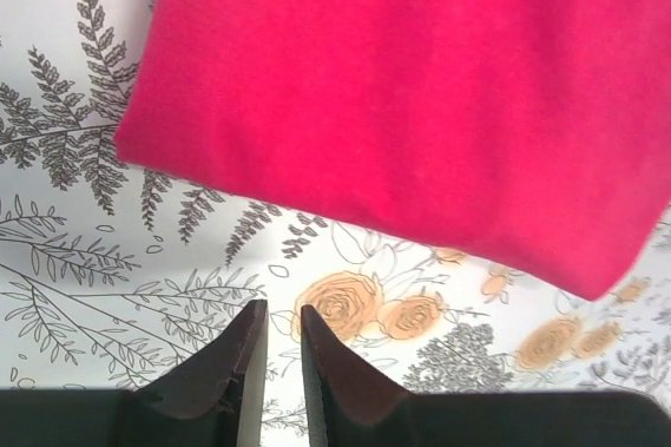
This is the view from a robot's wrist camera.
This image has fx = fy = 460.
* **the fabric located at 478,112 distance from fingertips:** 8.7 cm.
